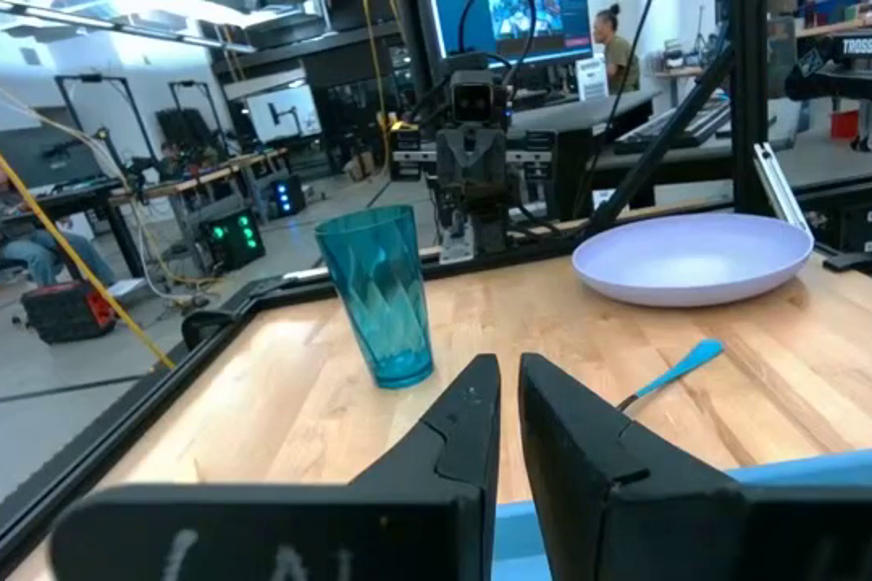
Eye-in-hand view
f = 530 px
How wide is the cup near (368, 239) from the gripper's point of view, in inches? approx. 2.8 in
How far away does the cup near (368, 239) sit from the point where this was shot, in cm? approx. 43.9 cm
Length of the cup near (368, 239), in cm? approx. 16.3 cm
